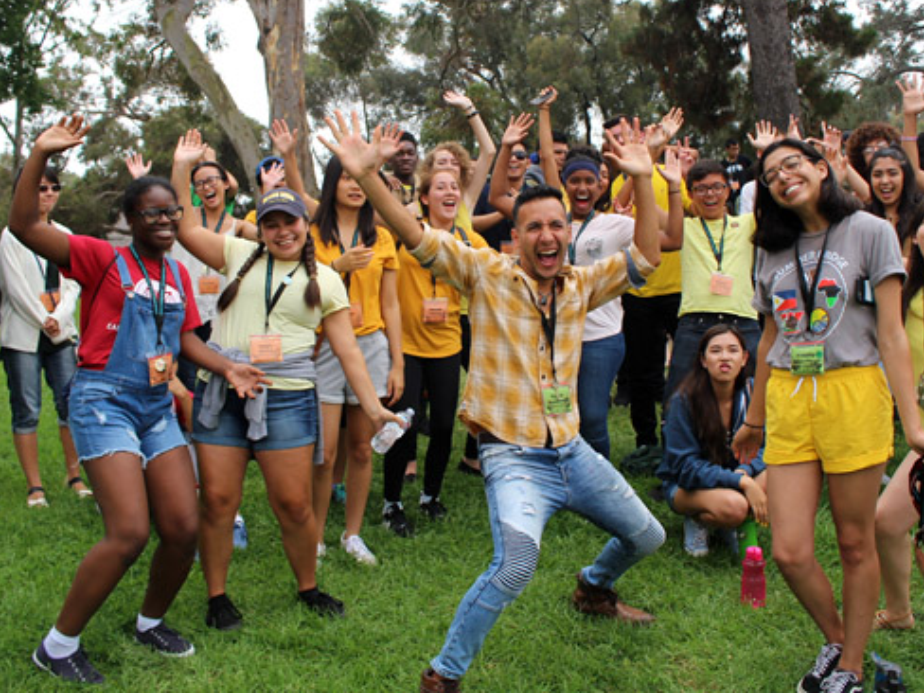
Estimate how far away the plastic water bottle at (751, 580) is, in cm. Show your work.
Edges: (753, 545), (753, 608)
Actual size ≈ 33.9 cm
Size in pixels = 608 − 545 = 63 px
Focal length ≈ 860 px
Depth = focal length × actual size / size in pixels = 860 × 33.9 / 63 = 462.8 cm
